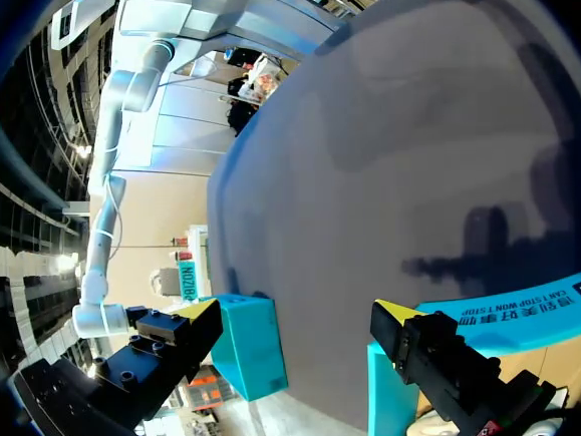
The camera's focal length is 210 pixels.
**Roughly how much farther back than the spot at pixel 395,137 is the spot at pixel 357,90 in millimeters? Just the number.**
58

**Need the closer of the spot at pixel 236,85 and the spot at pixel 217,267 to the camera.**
spot at pixel 217,267

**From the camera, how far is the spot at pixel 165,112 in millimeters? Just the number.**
2075

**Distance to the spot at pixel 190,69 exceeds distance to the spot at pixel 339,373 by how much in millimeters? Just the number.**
2024

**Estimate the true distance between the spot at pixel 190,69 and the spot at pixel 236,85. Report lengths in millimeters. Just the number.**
952

